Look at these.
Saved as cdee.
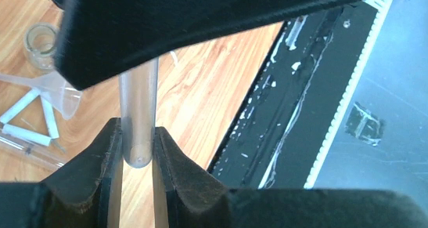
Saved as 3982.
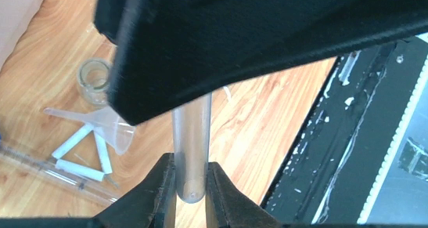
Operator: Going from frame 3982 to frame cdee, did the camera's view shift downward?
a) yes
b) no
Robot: a
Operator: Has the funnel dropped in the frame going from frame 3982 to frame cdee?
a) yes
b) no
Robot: b
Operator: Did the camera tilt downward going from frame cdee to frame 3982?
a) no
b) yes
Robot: a
